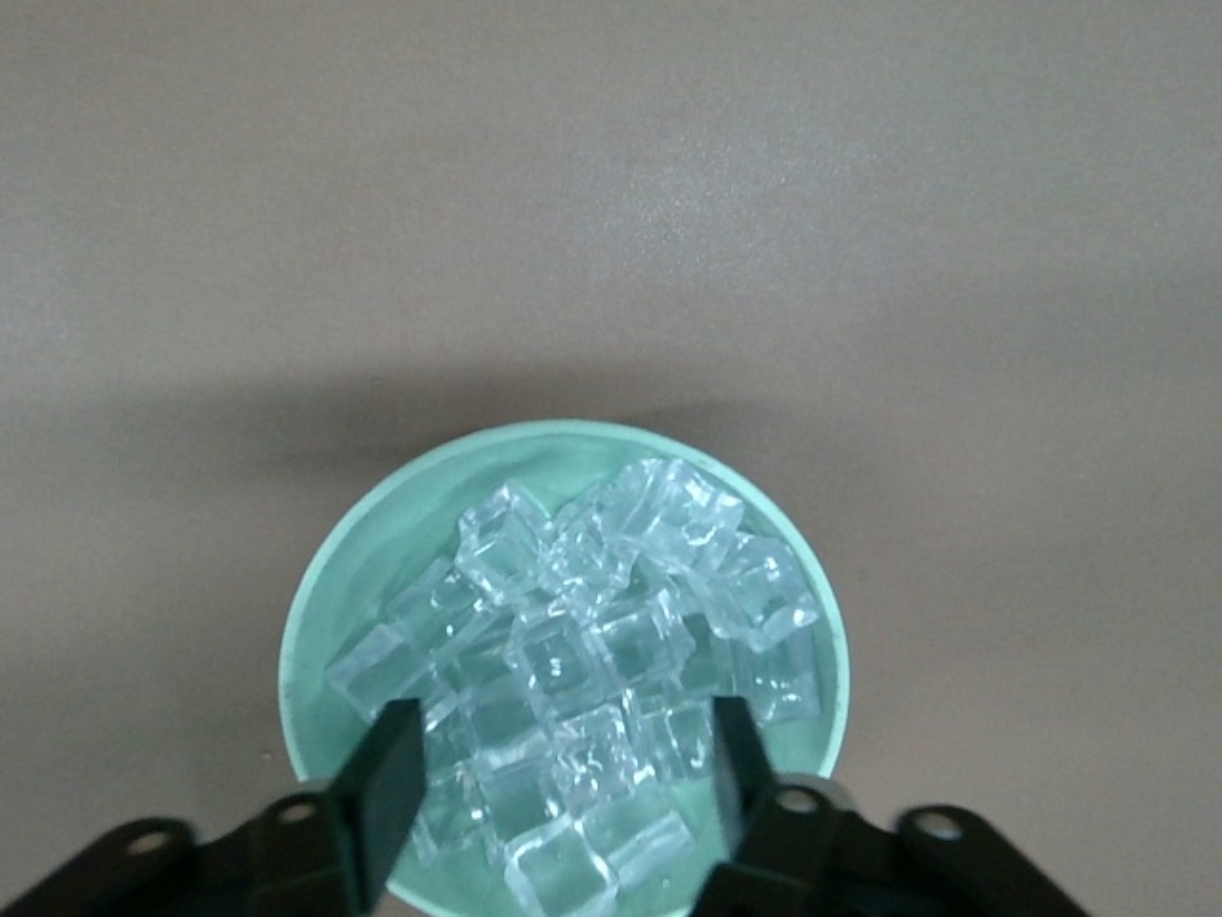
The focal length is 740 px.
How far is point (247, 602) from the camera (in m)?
0.219
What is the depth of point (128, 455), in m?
0.209
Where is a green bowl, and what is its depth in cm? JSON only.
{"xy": [405, 524], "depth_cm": 17.5}
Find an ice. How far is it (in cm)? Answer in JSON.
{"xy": [506, 530], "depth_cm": 17.6}
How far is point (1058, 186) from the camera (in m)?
0.202
